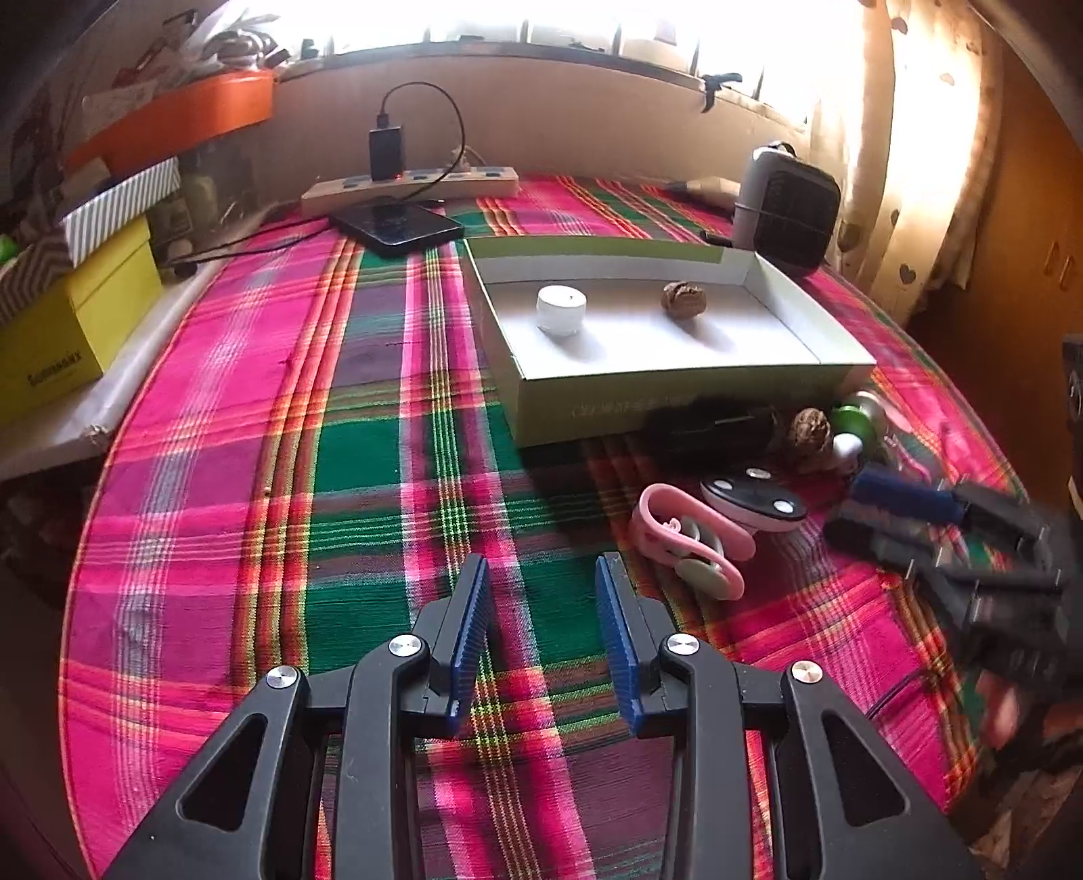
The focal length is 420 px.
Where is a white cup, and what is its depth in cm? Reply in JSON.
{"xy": [560, 310], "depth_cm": 21.1}
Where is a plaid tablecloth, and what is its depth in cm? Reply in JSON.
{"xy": [305, 441], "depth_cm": 16.4}
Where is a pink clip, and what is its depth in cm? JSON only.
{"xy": [684, 535], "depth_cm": 14.1}
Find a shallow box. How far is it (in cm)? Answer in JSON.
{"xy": [677, 400], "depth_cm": 17.2}
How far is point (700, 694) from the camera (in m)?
0.06
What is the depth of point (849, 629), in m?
0.13
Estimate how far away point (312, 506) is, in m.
0.14
